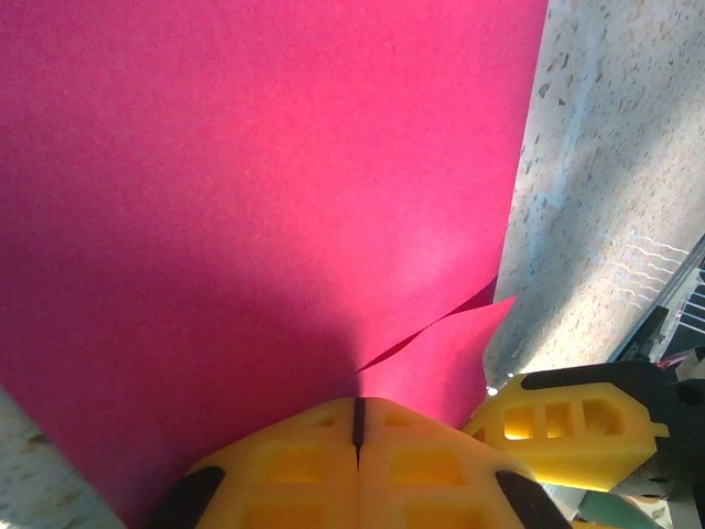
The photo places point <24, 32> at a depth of thirty-six millimetres.
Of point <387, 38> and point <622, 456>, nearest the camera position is point <387, 38>.
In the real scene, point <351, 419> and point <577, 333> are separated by one hundred eighty-six millimetres, point to point.
